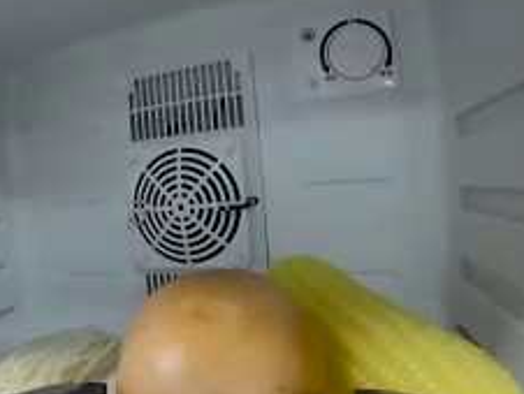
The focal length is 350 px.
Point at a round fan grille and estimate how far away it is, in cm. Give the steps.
Location: (188, 205)
Edge pixels: (146, 163), (226, 244)
Size in pixels = √((226 − 146)² + (244 − 163)²) = 114 px
Real size ≈ 8.1 cm
Depth = focal length × real size ÷ size in pixels = 350 × 8.1 ÷ 114 = 24.9 cm
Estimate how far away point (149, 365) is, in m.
0.085
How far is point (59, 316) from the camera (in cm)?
29.2
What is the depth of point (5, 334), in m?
0.243
